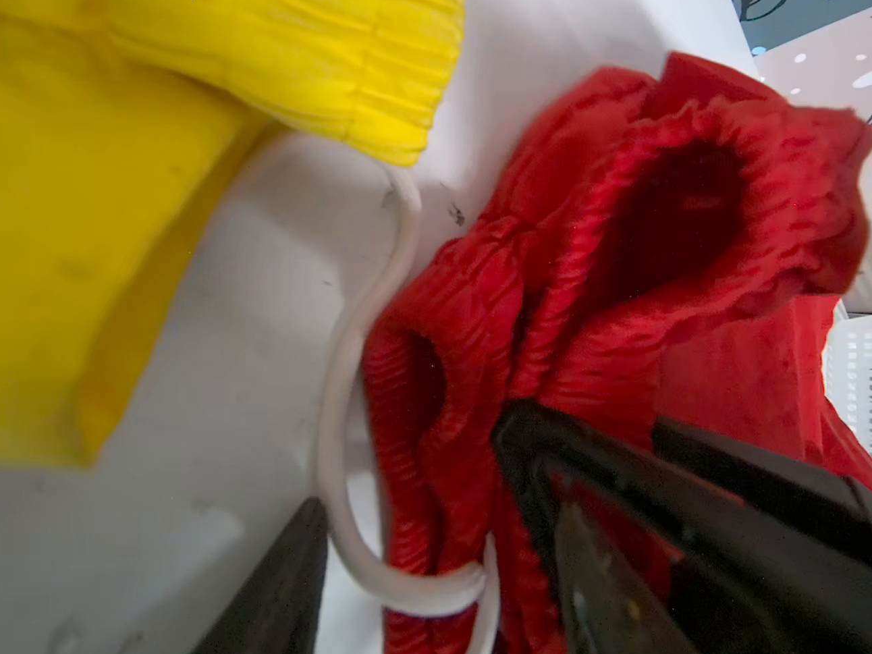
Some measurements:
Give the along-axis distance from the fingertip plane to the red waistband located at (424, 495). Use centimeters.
1.1 centimeters
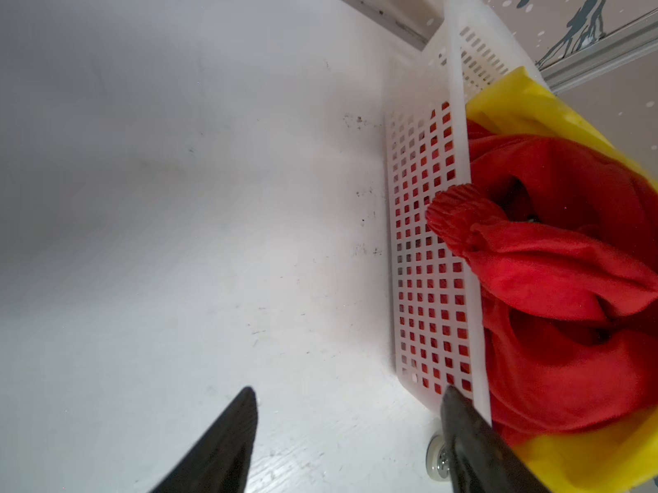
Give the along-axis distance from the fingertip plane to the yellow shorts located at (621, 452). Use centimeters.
0.9 centimeters
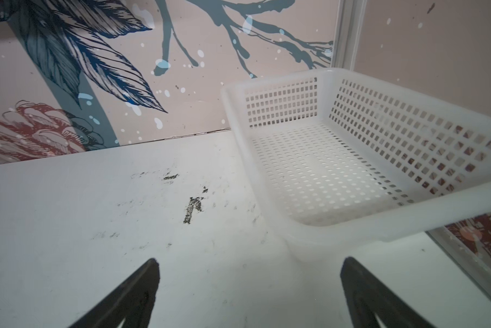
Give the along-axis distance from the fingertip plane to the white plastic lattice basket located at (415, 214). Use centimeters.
2.8 centimeters
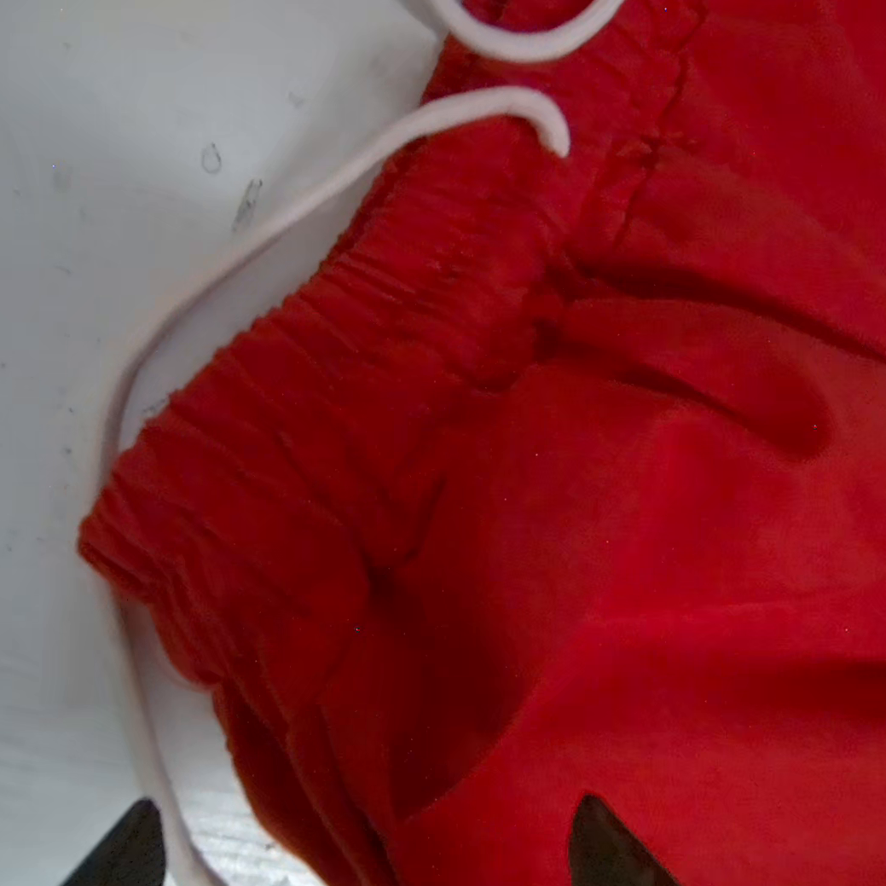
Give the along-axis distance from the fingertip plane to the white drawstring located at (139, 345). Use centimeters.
5.5 centimeters
